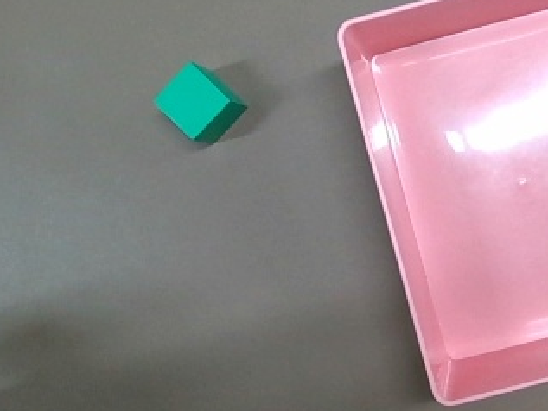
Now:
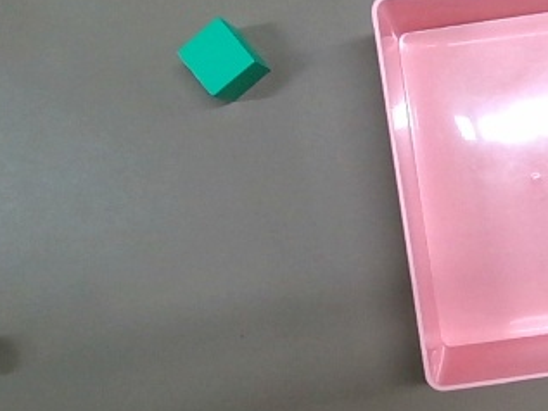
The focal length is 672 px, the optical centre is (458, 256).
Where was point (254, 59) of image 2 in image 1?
[230, 98]
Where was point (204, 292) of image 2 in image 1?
[208, 333]
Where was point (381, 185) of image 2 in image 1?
[369, 208]
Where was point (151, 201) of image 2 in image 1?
[145, 249]
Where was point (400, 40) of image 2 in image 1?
[371, 63]
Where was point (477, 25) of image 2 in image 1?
[446, 38]
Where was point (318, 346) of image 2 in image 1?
[326, 374]
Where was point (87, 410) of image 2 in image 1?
out of view
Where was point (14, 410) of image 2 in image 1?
out of view
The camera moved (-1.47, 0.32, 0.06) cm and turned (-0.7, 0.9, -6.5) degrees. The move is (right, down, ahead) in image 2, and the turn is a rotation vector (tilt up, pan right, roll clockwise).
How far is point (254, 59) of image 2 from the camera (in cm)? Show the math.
In image 1: (230, 98)
Lens distortion: small
Without the rotation = (230, 98) rotated by (0.7, -0.9, 6.5) degrees = (237, 63)
Parallax in x = 237 - 254 = -17 px
Pixels from centre = 237 - 458 = -221 px
Depth = (focal length · move right - pixels from centre · move ahead) / parallax = (672 · (-1.47) - (-221) · 0.06) / (-17) = (-987.84 - (-13.26)) / (-17) = -974.58 / (-17) = 57.3 cm
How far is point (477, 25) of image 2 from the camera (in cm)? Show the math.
In image 1: (446, 38)
Lens distortion: small
Without the rotation = (446, 38) rotated by (0.7, -0.9, 6.5) degrees = (461, 28)
Parallax in x = 461 - 477 = -16 px
Pixels from centre = 461 - 458 = 3 px
Depth = (focal length · move right - pixels from centre · move ahead) / parallax = (672 · (-1.47) - 3 · 0.06) / (-16) = (-987.84 - 0.18) / (-16) = -988.02 / (-16) = 61.8 cm
